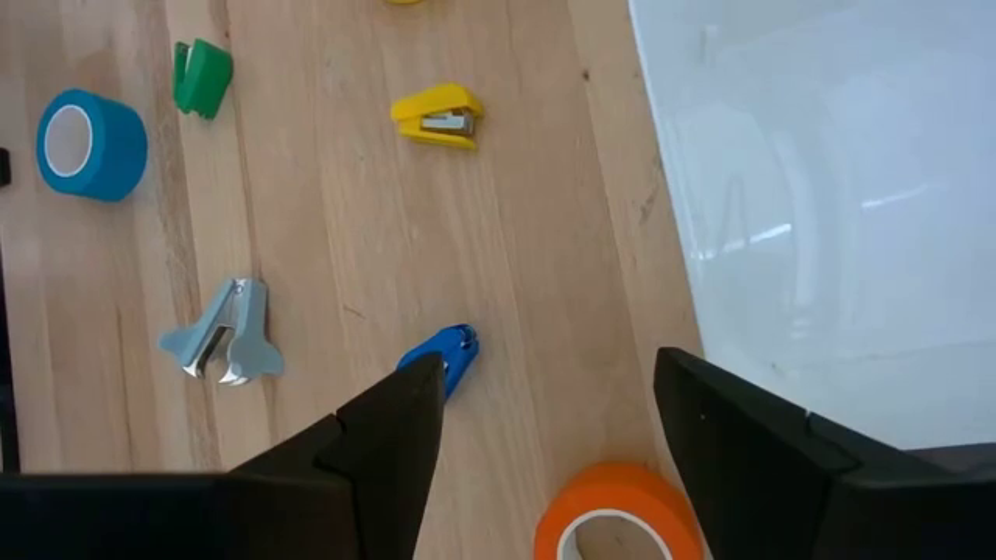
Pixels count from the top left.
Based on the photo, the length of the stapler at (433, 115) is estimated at 3.8cm.
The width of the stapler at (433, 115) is 2.5cm.
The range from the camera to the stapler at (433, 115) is 22.2cm.
